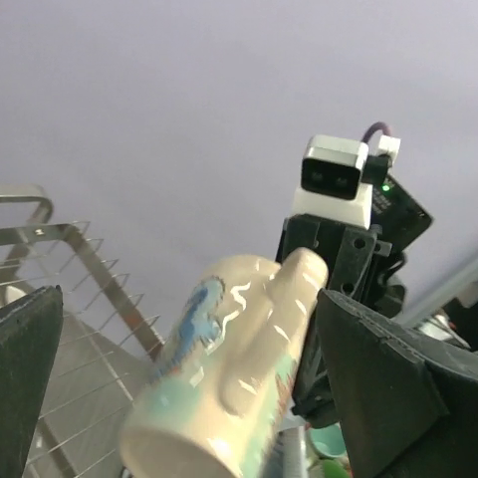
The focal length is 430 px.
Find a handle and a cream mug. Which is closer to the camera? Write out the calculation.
Handle: pixel (293, 288), depth ≈ 24.5 cm
Cream mug: pixel (202, 422), depth ≈ 20.4 cm
Depths: 20.4 < 24.5
Closer: cream mug
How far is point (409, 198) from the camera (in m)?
0.37
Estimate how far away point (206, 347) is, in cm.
23.1
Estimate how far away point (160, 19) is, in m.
0.71
